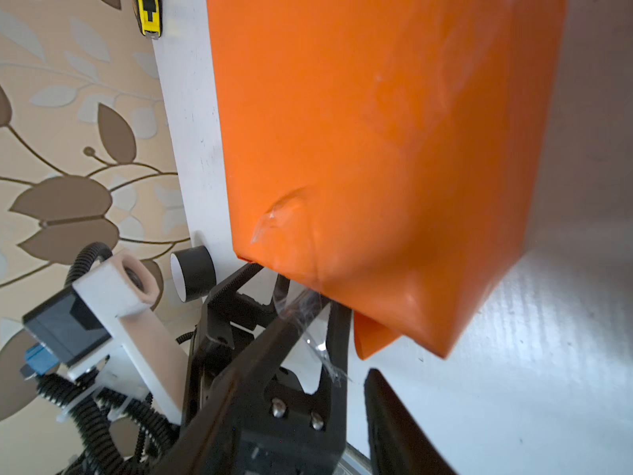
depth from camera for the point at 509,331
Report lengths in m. roughly 0.13 meters
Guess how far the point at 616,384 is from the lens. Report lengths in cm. roughly 11 centimeters
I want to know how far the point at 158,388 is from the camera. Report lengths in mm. roughly 132 millimeters
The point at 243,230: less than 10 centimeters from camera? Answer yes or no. no
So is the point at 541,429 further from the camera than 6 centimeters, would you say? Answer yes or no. yes
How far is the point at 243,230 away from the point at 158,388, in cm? roughly 9 centimeters
